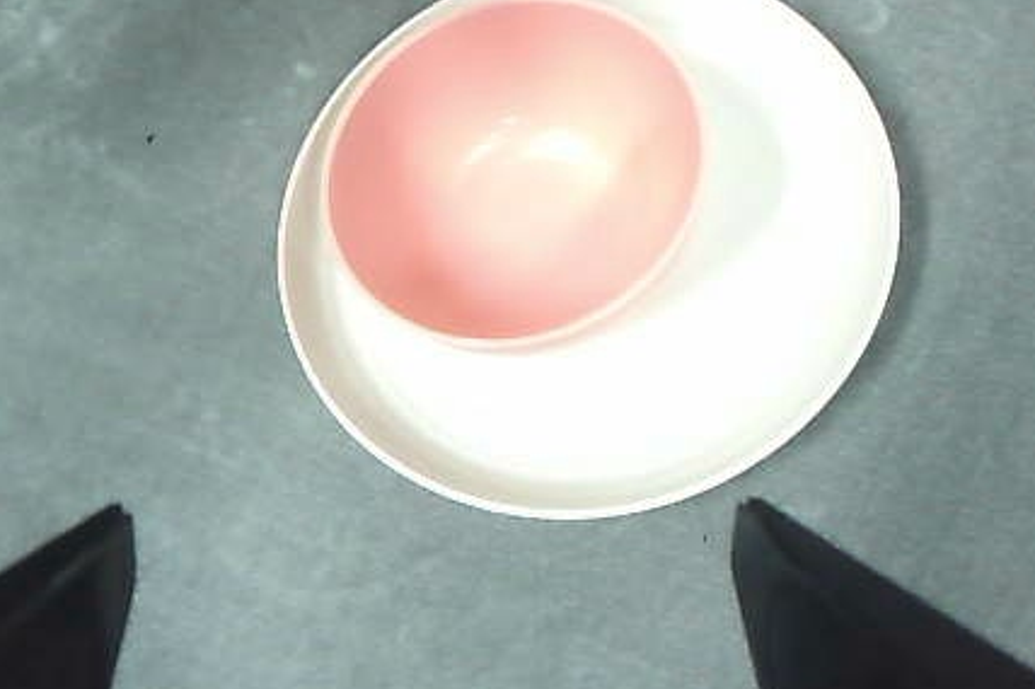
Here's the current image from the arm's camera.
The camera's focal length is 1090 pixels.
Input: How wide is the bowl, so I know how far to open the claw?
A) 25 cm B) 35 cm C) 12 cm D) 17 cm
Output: C) 12 cm
